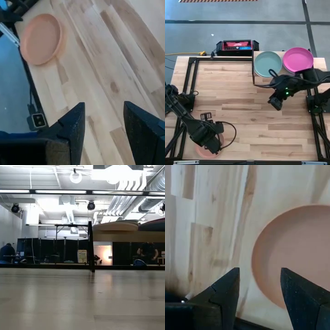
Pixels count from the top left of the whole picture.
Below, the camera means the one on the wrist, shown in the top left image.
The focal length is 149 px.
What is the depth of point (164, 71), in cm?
36.1
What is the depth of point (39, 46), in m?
0.541
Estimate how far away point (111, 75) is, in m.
0.415
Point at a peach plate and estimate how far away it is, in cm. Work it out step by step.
Location: (41, 38)
Edges: (29, 62), (54, 16)
Span in the image = √((54 - 29)² + (62 - 16)²) = 52 px
Real span ≈ 18.5 cm
Distance = focal length × real span / span in the image = 149 × 18.5 / 52 = 53.0 cm
